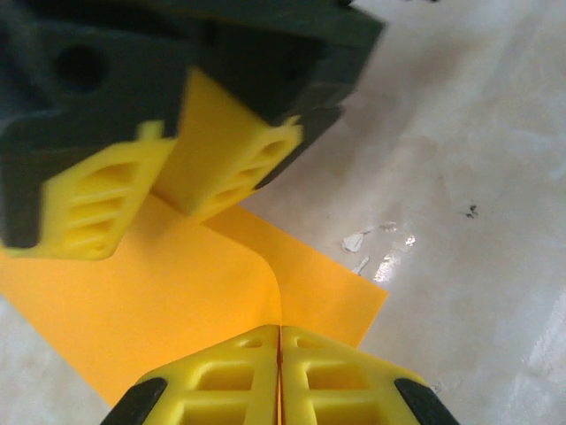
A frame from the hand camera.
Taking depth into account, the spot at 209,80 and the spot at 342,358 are 2.8in apart.
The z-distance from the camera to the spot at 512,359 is 4.4in.
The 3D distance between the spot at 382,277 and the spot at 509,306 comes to 1.6in.
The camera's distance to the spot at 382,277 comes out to 5.1in.
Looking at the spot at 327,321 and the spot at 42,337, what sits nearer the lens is the spot at 327,321.
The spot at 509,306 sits 4.5in from the camera.
